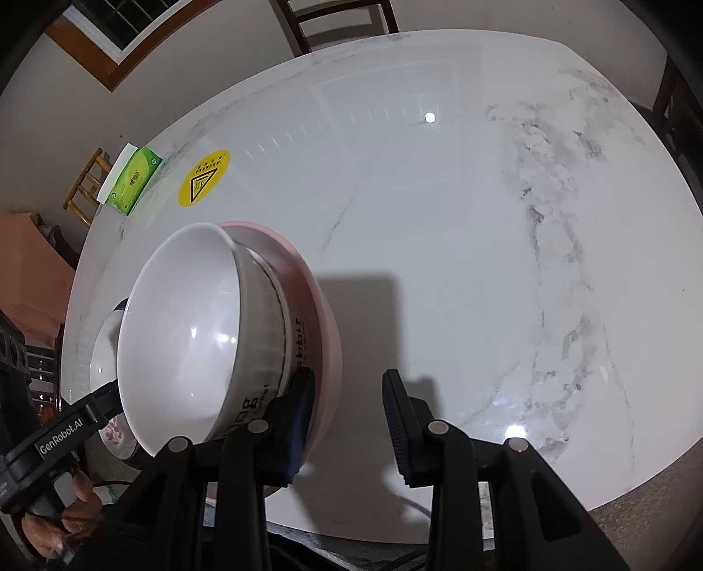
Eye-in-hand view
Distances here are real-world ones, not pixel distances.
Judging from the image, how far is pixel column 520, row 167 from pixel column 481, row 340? About 15.8 cm
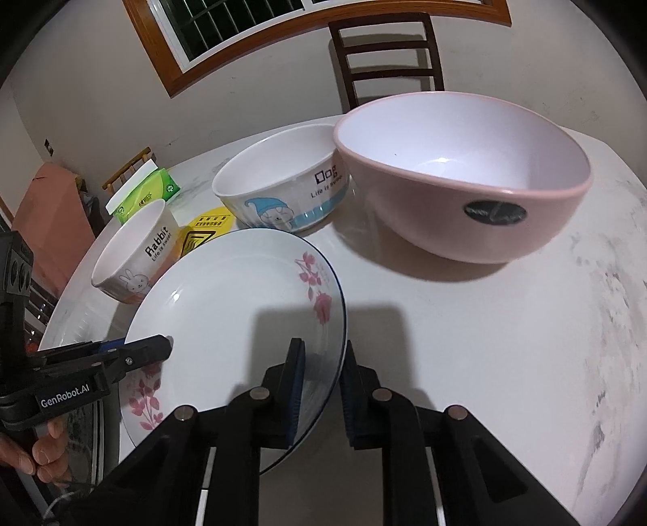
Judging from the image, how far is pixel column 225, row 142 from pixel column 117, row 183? About 94.3 cm
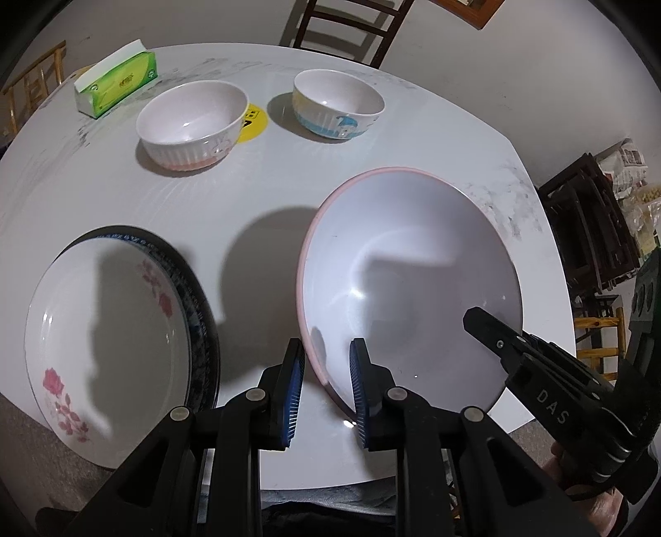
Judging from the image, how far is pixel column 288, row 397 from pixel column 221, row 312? About 13.4 cm
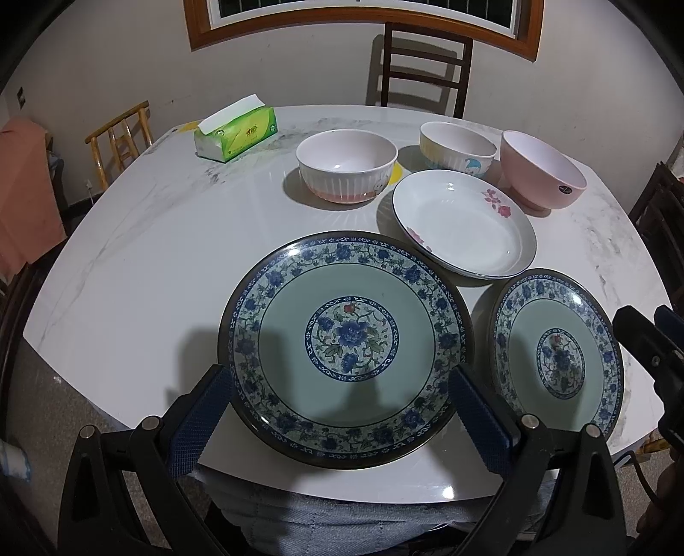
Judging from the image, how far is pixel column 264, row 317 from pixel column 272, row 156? About 29.7 cm
